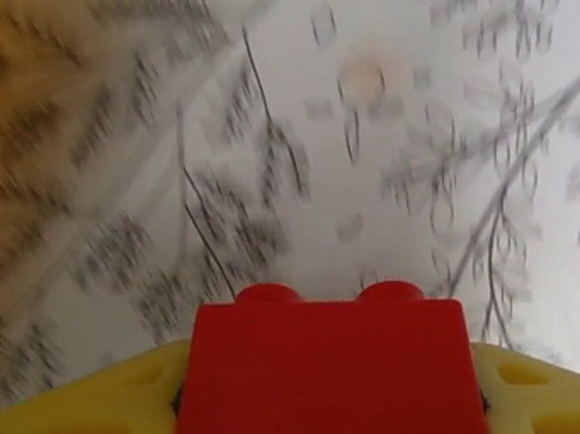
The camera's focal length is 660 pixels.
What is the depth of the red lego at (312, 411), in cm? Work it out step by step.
Physical size: about 3.1 cm
Endpoints: (179, 411), (483, 411)
Size in the image = 483 - 179 = 304 px
Depth = focal length * physical size / size in the image = 660 * 3.1 / 304 = 6.7 cm
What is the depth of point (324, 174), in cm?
13.1
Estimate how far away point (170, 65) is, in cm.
13.5
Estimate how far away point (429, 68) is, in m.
0.13
